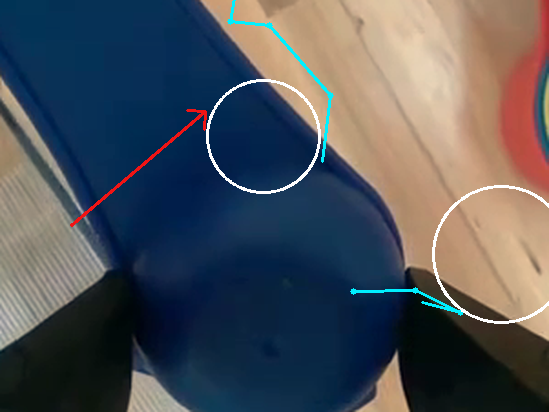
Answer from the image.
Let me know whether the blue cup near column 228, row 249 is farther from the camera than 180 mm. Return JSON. {"result": false}
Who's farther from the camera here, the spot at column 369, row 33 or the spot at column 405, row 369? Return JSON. {"result": "spot at column 369, row 33"}
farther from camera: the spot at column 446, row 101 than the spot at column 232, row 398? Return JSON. {"result": true}
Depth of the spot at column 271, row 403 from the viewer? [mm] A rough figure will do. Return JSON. {"result_mm": 96}
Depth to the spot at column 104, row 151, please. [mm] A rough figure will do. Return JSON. {"result_mm": 99}
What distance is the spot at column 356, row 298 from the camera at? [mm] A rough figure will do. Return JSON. {"result_mm": 94}
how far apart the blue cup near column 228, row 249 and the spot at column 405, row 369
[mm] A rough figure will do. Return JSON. {"result_mm": 34}
